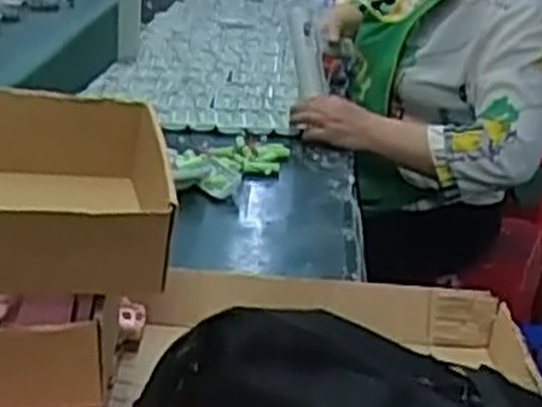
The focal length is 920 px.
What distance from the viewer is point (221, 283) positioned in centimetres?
83.9

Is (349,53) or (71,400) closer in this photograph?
(71,400)

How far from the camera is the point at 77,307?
2.070 feet

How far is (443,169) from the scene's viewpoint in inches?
52.95

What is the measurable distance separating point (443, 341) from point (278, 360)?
256mm

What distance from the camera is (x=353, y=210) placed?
1.166m

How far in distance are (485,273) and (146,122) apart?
110.9 cm

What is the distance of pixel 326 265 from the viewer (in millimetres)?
1036

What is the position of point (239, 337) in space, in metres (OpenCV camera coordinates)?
(-0.022, 0.092, 0.638)

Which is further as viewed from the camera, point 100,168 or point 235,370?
point 100,168

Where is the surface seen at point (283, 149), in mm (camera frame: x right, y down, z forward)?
(18, -80, 1361)

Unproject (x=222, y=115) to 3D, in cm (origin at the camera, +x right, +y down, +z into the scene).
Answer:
(-8.1, -14.8, 154.8)

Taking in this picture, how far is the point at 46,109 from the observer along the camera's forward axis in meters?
0.724

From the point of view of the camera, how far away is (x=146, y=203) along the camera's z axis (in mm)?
750

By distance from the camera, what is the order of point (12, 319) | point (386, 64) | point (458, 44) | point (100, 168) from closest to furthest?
point (12, 319) → point (100, 168) → point (458, 44) → point (386, 64)

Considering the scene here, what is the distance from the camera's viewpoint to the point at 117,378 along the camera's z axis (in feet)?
2.495

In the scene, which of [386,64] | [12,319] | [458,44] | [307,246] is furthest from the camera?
[386,64]

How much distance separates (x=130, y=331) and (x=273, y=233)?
307 millimetres

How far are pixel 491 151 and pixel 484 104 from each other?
6.9 cm

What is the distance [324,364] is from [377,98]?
0.997 meters

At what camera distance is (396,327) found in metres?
0.835

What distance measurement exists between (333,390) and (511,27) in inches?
31.57

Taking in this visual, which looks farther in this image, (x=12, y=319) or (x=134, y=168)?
(x=134, y=168)
